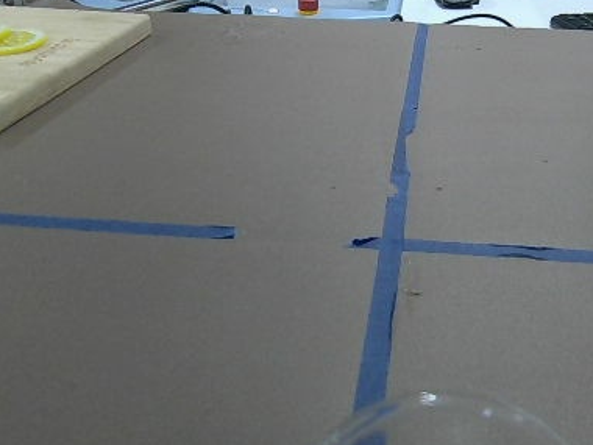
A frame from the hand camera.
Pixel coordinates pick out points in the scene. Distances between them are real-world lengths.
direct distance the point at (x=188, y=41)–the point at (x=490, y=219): 0.36 metres.
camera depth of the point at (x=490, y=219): 0.34 metres.
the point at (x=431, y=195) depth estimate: 0.37 metres.
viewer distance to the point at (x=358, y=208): 0.36 metres.
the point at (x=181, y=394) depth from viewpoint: 0.25 metres.
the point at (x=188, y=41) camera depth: 0.61 metres.
